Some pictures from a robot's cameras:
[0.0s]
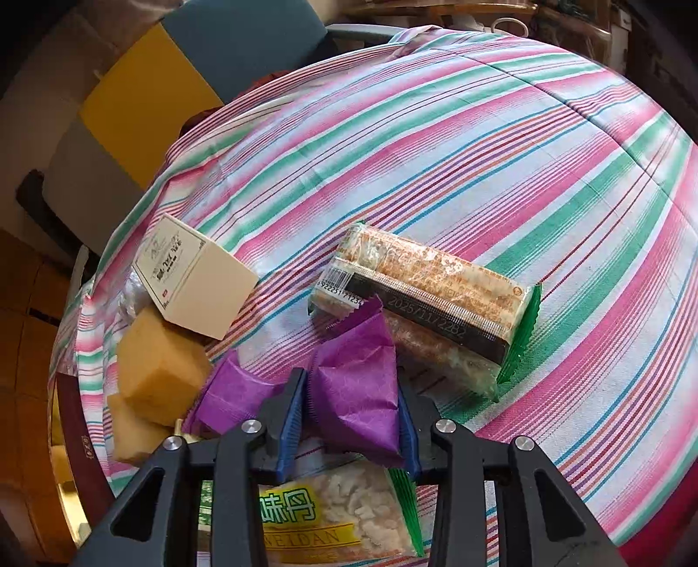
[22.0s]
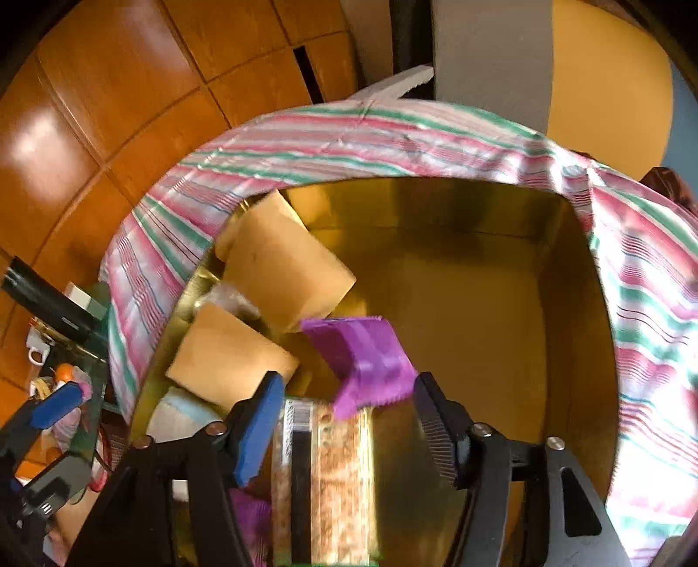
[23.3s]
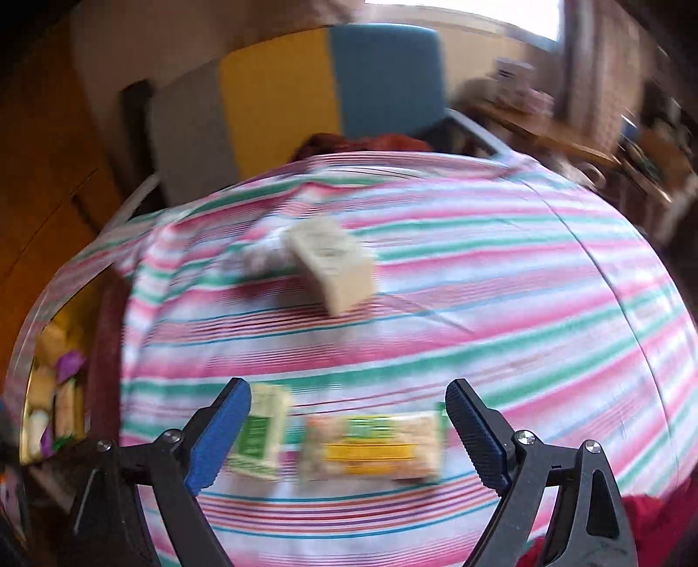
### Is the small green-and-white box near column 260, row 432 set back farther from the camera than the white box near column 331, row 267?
no

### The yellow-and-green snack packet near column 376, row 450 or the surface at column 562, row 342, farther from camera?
The surface at column 562, row 342, I'd say.

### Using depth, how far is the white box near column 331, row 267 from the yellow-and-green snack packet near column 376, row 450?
Approximately 5.7 inches.

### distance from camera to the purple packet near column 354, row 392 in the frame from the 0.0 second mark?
Maybe 3.3 inches.

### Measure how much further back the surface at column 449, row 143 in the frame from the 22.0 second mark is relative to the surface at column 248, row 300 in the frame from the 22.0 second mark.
2.9 inches.

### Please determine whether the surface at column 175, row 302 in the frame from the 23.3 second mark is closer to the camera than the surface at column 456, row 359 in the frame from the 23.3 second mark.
no

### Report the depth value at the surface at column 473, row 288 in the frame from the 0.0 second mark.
Somewhere near 3.8 inches.

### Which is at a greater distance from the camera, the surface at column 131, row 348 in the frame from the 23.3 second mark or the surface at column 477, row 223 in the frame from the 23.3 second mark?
The surface at column 477, row 223 in the frame from the 23.3 second mark is farther.

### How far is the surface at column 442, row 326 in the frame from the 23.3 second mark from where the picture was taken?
Close to 9.1 inches.

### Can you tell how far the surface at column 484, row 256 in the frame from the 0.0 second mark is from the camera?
4.6 inches from the camera.

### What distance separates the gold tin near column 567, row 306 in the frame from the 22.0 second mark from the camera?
Close to 5.4 inches.

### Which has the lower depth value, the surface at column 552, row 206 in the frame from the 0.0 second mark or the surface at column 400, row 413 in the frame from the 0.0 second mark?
The surface at column 400, row 413 in the frame from the 0.0 second mark is nearer.

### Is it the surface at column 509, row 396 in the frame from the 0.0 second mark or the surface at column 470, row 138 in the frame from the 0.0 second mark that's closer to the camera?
I'd say the surface at column 509, row 396 in the frame from the 0.0 second mark.

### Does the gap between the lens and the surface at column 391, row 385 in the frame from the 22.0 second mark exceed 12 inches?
no

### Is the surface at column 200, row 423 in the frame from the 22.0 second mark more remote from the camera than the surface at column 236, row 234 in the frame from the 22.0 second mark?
no

